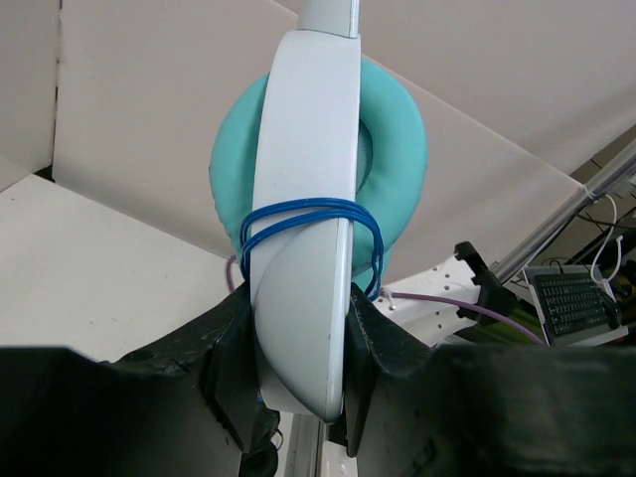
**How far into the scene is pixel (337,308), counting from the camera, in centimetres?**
Looks like 10.3 centimetres.

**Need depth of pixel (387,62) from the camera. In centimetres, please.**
That's 68.7 centimetres.

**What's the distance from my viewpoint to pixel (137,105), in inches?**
About 31.1 inches.

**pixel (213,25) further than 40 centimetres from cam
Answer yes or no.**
Yes

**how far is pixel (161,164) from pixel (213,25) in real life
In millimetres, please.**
Just about 325 millimetres.

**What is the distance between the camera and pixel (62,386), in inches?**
Roughly 1.4 inches from the viewpoint.

